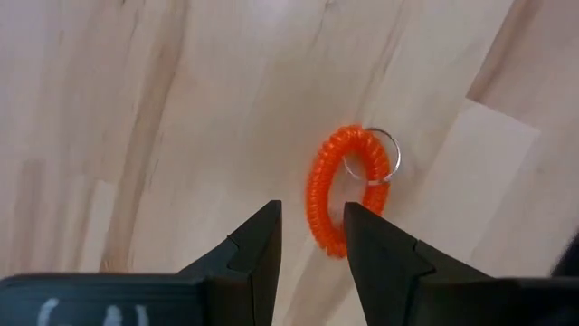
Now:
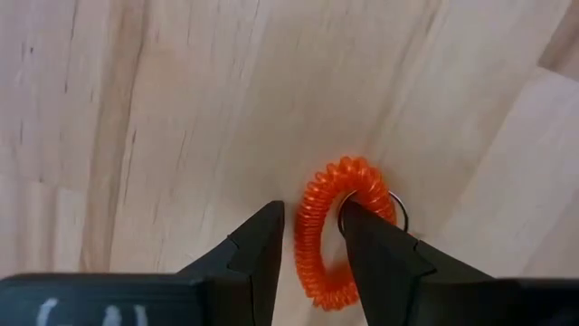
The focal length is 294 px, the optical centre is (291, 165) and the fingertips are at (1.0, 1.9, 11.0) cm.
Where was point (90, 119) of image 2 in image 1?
[128, 126]
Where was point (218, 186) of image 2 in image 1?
[229, 179]
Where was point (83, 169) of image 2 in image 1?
[118, 165]
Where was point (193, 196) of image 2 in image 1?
[207, 187]
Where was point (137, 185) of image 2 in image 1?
[161, 178]
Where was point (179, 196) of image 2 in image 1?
[196, 186]
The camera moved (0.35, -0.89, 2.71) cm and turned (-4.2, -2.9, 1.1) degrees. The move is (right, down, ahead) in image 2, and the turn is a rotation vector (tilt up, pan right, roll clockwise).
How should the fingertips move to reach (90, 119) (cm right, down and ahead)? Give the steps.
Match in image 1: (128, 126)
Lens distortion: small
Without the rotation = (128, 126) rotated by (4.2, 2.9, -1.1) degrees = (144, 108)
Disparity in x = 144 - 90 = 54 px
Pixels from centre = 144 - 291 = -147 px
Depth = (focal length * move right - pixels from centre * move ahead) / disparity = (294 * 0.35 - (-147) * 2.71) / 54 = (102.9 - (-398.37)) / 54 = 501.27 / 54 = 9.3 cm
Right of the camera = (x - centre x) * depth / focal length = (90 - 291) * 9.3 / 294 = -6.4 cm
Down from the camera = (y - centre y) * depth / focal length = (119 - 165) * 9.3 / 294 = -1.5 cm
From the fingertips = (right, down, depth) - fingertips = (-6.4, -1.5, 9.3) - (1.0, 1.9, 11.0) = (-7.4, -3.4, -1.7) cm
Between the fingers? no
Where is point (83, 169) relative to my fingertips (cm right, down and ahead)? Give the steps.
Match in image 1: (118, 165)
Lens distortion: small
Without the rotation = (118, 165) rotated by (4.2, 2.9, -1.1) degrees = (137, 147)
Disparity in x = 137 - 83 = 54 px
Pixels from centre = 137 - 291 = -154 px
Depth = (focal length * move right - pixels from centre * move ahead) / disparity = (294 * 0.35 - (-154) * 2.71) / 54 = (102.9 - (-417.34)) / 54 = 520.24 / 54 = 9.6 cm
Right of the camera = (x - centre x) * depth / focal length = (83 - 291) * 9.6 / 294 = -6.8 cm
Down from the camera = (y - centre y) * depth / focal length = (169 - 165) * 9.6 / 294 = 0.1 cm
From the fingertips = (right, down, depth) - fingertips = (-6.8, 0.1, 9.6) - (1.0, 1.9, 11.0) = (-7.8, -1.8, -1.4) cm
Between the fingers? no
